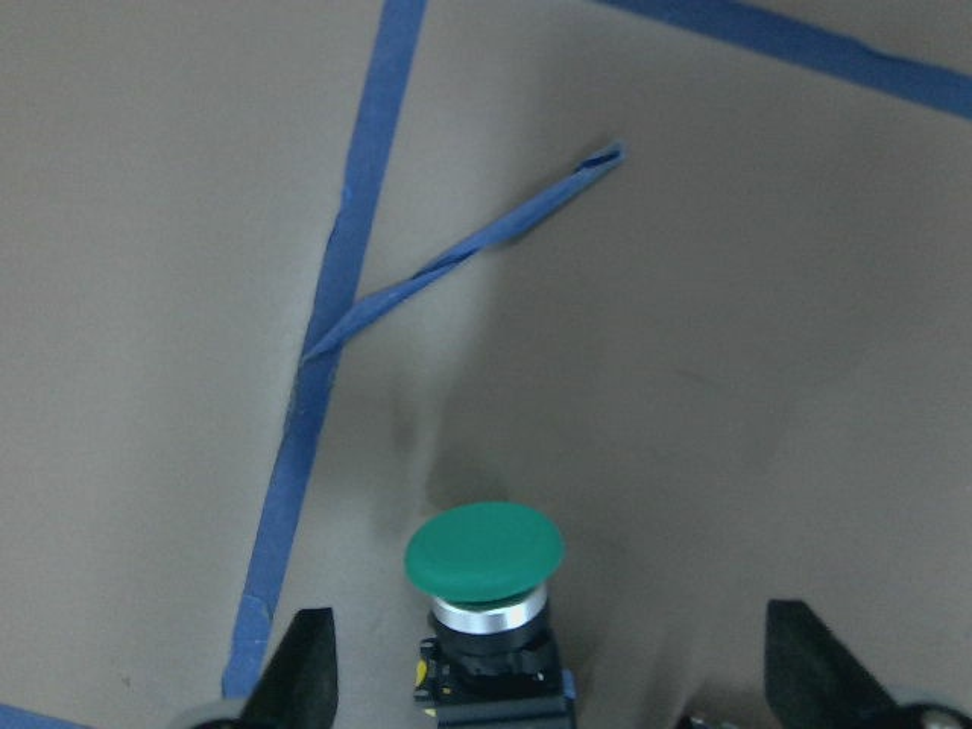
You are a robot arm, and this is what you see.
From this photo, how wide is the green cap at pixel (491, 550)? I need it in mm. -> 38 mm
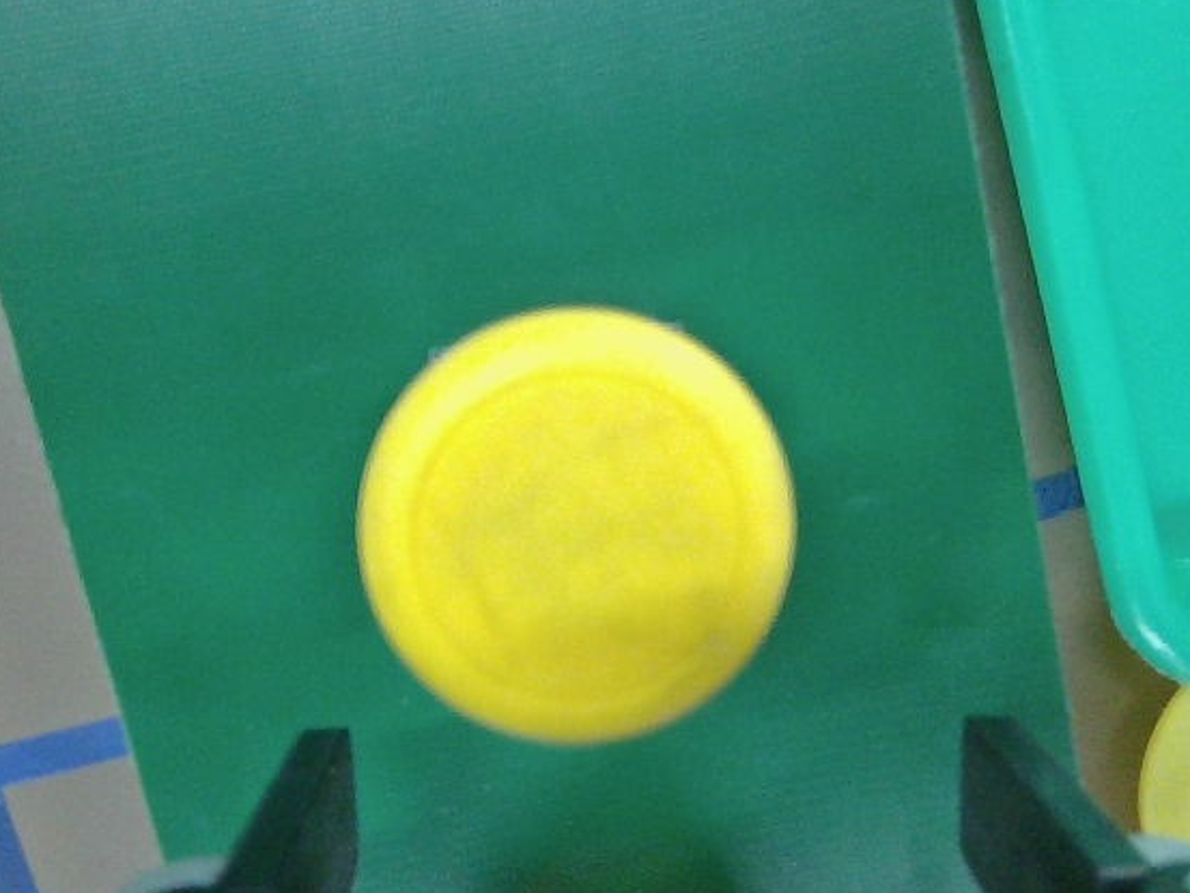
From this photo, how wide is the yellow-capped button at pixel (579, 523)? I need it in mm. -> 64 mm
